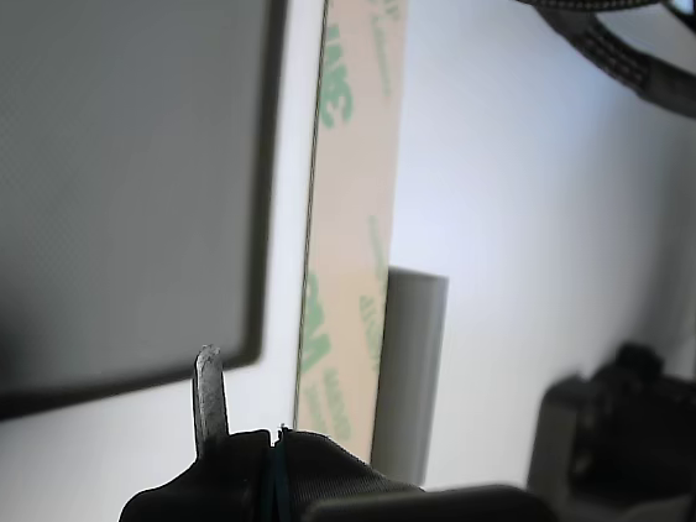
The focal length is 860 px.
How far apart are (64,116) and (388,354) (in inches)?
4.49

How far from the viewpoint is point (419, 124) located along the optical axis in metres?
0.261

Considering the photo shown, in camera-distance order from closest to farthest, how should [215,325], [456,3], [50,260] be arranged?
[50,260]
[215,325]
[456,3]

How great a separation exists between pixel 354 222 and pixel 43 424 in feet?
0.306

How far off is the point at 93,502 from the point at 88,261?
47 millimetres

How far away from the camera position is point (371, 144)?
0.685ft

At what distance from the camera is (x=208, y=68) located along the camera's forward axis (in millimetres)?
164

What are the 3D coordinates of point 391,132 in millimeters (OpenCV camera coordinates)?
(11, -32, 215)

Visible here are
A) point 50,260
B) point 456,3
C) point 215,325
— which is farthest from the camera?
point 456,3

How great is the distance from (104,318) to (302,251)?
5.7 centimetres

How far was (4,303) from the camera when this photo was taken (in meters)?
0.134

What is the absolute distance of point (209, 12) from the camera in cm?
16.1

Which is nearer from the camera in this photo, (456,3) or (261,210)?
(261,210)

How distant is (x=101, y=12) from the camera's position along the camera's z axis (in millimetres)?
140

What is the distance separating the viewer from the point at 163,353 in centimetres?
16.6

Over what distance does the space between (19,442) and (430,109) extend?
171 mm

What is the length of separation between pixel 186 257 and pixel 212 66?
0.127 feet

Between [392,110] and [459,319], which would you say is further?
[459,319]

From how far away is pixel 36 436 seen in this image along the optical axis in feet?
0.465

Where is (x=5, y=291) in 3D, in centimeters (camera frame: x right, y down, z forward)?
(-5.8, 0.5, 13.4)

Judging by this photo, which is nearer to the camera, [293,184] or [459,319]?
[293,184]

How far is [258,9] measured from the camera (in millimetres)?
172

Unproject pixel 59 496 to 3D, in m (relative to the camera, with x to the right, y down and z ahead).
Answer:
(-0.054, 0.044, 0.147)
